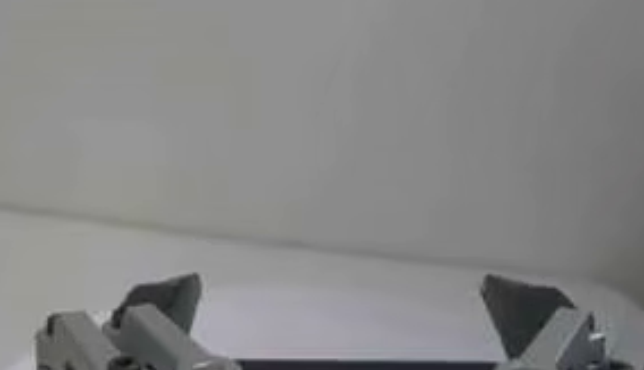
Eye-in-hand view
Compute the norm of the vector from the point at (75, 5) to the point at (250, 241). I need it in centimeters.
About 24 cm.
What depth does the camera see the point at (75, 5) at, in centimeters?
About 58 cm from the camera.
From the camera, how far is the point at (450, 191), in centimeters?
Maybe 63 cm.
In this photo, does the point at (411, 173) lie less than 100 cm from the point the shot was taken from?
Yes
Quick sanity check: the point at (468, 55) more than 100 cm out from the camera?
No
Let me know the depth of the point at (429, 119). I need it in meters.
I'd say 0.61 m.
